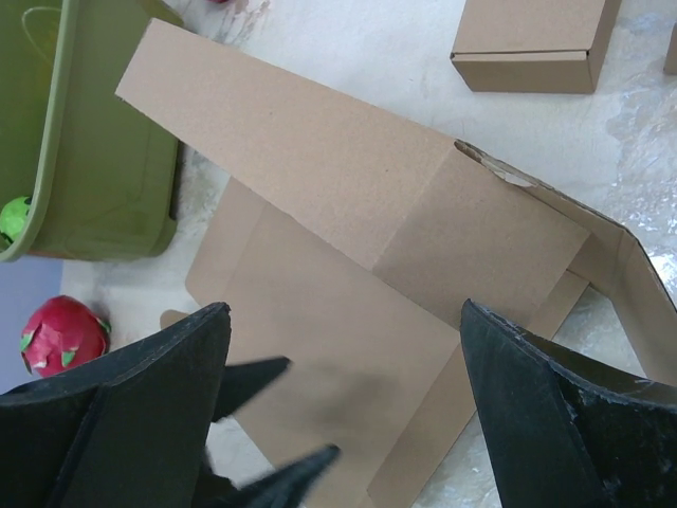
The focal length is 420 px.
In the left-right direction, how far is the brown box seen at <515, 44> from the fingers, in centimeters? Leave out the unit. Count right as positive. 11.3
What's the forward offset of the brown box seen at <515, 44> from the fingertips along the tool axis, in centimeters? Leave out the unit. 20.4
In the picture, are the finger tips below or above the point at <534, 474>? above
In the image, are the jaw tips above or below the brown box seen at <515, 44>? below
